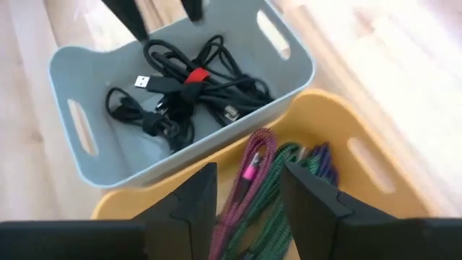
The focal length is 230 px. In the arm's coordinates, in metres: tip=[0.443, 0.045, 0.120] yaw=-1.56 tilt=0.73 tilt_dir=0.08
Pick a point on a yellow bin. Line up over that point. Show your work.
Yellow bin: at (320, 120)
Spot straight below the gripper: (248, 191)
Offset right in the picture ≈ 0.061 m
Offset up in the picture ≈ 0.057 m
Picture right, in the arm's axes = (cos(yaw), sin(yaw)) = (cos(-1.56), sin(-1.56)) = (0.011, -1.000)
Picture up, in the arm's axes = (-sin(yaw), cos(yaw)) = (1.000, 0.011)
Move = offset right × picture right + offset up × picture up = 0.061 × (0.011, -1.000) + 0.057 × (1.000, 0.011) = (0.058, -0.060) m
Goal = tip + move = (0.443, 0.045) + (0.058, -0.060) = (0.501, -0.015) m
Distance to move = √(0.058² + (-0.060)²) = 0.083 m
Lined up before moving (within 0.02 m)? 0.083 ≥ 0.02, so no
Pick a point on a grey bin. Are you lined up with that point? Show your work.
Grey bin: at (133, 161)
Spot straight below the gripper: (248, 191)
Offset right in the picture ≈ -0.115 m
Offset up in the picture ≈ 0.035 m
Picture right, in the arm's axes = (cos(yaw), sin(yaw)) = (cos(-1.56), sin(-1.56)) = (0.011, -1.000)
Picture up, in the arm's axes = (-sin(yaw), cos(yaw)) = (1.000, 0.011)
Move = offset right × picture right + offset up × picture up = -0.115 × (0.011, -1.000) + 0.035 × (1.000, 0.011) = (0.034, 0.115) m
Goal = tip + move = (0.443, 0.045) + (0.034, 0.115) = (0.477, 0.160) m
Distance to move = √(0.034² + 0.115²) = 0.120 m
Lined up (within 0.02 m)? 0.120 ≥ 0.02, so no
